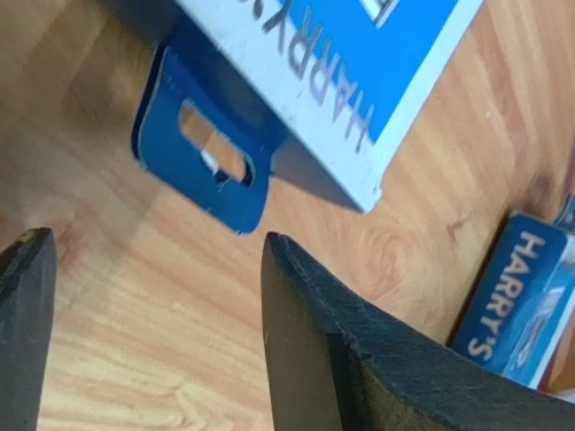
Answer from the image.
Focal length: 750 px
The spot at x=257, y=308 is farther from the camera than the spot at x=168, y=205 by 6 cm.
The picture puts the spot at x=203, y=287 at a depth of 22 cm.
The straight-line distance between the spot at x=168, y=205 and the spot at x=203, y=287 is 4 cm.
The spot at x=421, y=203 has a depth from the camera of 34 cm.
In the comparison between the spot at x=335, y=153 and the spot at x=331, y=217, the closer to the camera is the spot at x=335, y=153.
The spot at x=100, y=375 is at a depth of 19 cm.
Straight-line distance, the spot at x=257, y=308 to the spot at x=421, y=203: 12 cm.
